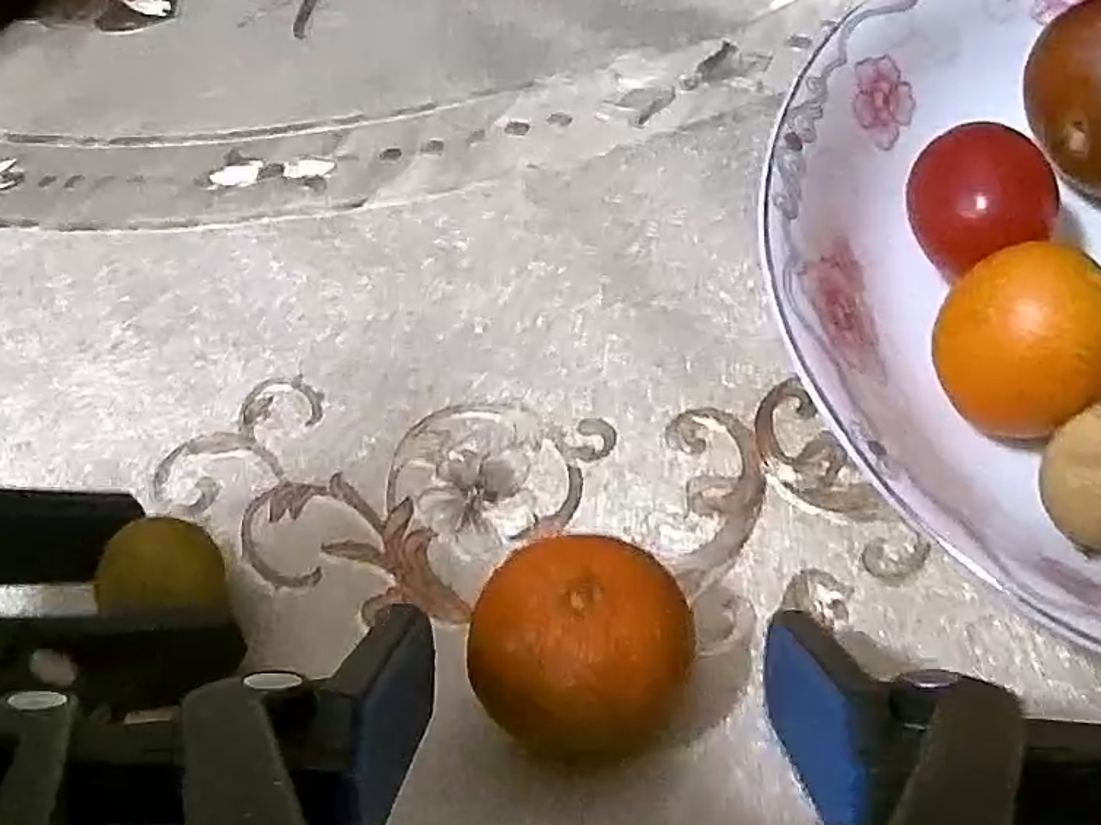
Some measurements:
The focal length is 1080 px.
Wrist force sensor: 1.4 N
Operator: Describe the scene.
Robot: A gripper with two dark and blue fingers is open around an orange citrus fruit on a pale tablecloth with scroll and flower designs. To the right, a white dish with pink flowers holds several round items in red, orange, brown and pale yellow. Another yellowish round item sits at the left, partly hidden by the gripper.
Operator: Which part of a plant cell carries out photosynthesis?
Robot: The chloroplast
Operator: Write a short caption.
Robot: A gripper reaches for an orange fruit on a patterned tablecloth beside a floral bowl.
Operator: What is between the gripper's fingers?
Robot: An orange citrus fruit
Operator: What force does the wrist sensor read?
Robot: The wrist force sensor reads 1.4 N.
Operator: width of the orange located at (579, 643) in cm? Leave out the unit.
Robot: 3.0
